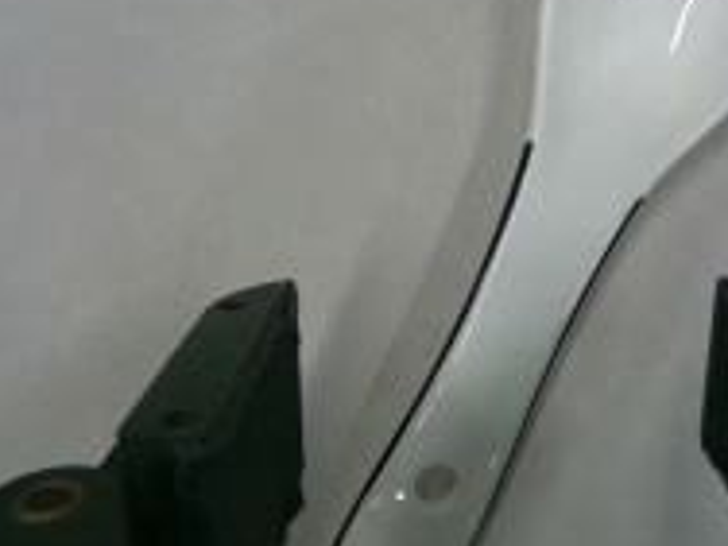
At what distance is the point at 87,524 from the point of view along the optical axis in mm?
62

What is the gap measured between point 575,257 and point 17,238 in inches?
3.33

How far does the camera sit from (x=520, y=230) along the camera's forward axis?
0.131 meters

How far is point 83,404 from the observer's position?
0.412ft

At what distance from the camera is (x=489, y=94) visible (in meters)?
0.136

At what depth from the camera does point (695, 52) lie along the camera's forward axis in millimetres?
133

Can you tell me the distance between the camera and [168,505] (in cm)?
6.6

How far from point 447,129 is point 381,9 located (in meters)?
0.023

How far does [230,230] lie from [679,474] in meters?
0.079

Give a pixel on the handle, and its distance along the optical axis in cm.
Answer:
(489, 381), 12.7 cm

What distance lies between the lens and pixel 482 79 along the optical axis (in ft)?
0.446

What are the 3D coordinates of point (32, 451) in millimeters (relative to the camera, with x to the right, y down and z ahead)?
(-47, 26, 124)

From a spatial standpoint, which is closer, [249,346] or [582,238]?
[249,346]

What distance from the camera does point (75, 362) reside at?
0.127 meters

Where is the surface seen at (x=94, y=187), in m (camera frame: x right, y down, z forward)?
(-0.040, -0.013, 0.131)

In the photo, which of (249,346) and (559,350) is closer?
(249,346)

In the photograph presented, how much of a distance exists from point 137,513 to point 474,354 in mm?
70
